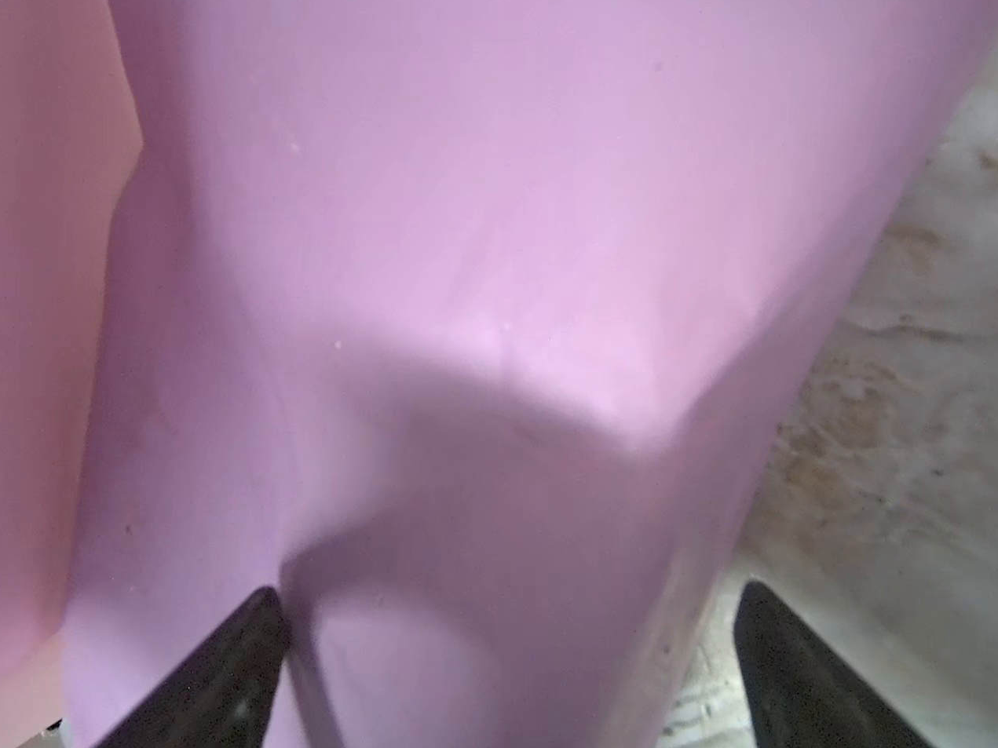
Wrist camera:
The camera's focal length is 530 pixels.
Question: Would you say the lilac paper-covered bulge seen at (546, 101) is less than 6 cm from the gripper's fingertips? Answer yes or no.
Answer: no

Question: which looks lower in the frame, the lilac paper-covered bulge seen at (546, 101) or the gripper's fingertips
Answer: the gripper's fingertips

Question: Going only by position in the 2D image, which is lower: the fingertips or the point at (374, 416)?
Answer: the fingertips

